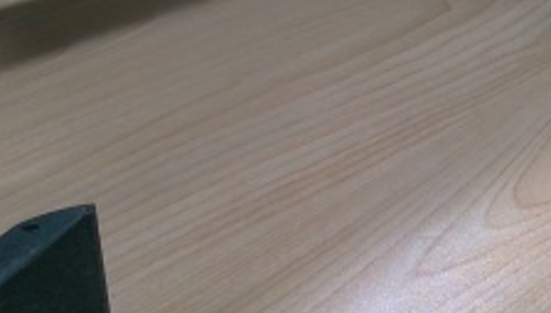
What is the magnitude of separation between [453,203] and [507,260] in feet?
0.071

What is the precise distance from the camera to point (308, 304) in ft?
0.377

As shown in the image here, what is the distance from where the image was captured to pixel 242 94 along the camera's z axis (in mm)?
188

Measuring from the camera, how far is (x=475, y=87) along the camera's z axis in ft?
0.591

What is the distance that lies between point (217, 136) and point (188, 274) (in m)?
0.056

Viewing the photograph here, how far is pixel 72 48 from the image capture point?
226 millimetres

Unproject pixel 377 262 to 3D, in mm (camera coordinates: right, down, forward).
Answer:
(24, 25, 123)

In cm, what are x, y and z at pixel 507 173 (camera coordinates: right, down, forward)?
(6.4, 0.5, 14.4)

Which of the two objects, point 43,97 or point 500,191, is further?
point 43,97

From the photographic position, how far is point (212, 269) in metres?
0.126

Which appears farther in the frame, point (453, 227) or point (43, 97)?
point (43, 97)

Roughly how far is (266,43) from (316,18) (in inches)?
1.18

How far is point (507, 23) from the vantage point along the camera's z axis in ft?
0.708

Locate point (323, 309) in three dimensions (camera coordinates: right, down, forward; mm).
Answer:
(11, 33, 114)

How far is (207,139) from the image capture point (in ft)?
0.551

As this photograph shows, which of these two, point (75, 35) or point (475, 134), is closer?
point (475, 134)

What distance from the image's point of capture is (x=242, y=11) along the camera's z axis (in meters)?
0.245

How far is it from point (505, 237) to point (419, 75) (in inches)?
3.13

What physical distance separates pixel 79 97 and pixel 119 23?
0.198ft

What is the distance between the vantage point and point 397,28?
0.719 feet

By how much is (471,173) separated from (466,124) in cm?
2.4
